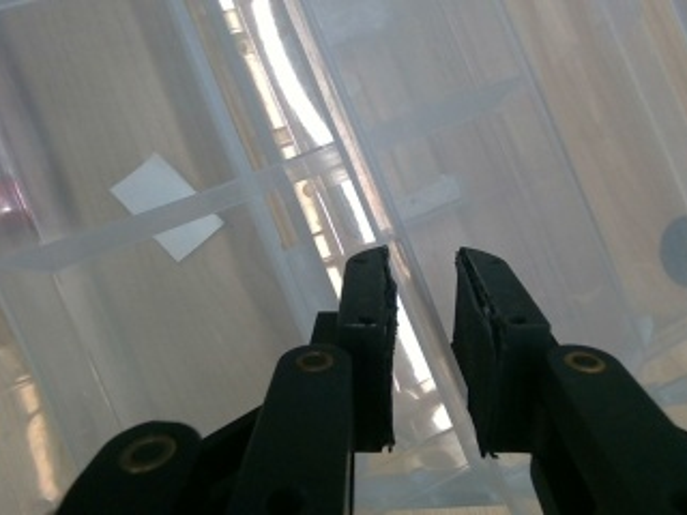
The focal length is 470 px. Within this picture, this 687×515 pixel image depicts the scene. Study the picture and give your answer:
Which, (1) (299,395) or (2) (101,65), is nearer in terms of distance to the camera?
(1) (299,395)

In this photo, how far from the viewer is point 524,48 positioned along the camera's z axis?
0.306m

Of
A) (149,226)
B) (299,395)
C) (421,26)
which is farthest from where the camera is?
(421,26)

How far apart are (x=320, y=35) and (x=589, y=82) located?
0.185 metres

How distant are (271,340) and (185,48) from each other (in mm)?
170

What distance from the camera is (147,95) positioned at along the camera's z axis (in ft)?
0.865

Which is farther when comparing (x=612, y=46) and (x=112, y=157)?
(x=612, y=46)

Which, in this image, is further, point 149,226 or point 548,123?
point 548,123

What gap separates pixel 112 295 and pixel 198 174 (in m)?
0.077

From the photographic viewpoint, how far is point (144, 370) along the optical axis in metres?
0.253

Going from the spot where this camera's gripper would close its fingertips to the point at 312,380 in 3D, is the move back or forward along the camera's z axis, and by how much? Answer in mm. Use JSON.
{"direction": "back", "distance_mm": 44}

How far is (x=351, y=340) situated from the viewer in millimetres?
78

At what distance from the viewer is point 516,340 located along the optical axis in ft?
0.239

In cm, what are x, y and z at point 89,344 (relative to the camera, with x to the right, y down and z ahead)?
(-13.0, 4.5, 25.2)

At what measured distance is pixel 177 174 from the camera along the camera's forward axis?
10.25 inches

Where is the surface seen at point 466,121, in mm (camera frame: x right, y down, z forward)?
(81, -89, 298)

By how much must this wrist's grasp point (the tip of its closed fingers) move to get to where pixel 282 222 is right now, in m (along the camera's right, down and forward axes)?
(-0.053, -0.026, 0.157)

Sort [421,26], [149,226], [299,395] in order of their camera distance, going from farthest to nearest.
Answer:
[421,26]
[149,226]
[299,395]

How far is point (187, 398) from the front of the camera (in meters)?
0.254

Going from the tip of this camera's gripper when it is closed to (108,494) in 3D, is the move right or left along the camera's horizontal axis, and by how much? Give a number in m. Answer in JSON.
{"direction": "left", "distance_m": 0.044}

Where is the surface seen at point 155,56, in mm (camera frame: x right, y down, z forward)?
(-103, -111, 266)

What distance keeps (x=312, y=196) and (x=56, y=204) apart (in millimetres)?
133

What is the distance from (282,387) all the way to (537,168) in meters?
0.281

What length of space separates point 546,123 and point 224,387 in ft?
0.852

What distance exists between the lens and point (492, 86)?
30.1 centimetres

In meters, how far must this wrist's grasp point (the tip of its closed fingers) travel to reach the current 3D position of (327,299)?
0.160

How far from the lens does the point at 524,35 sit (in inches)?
12.10
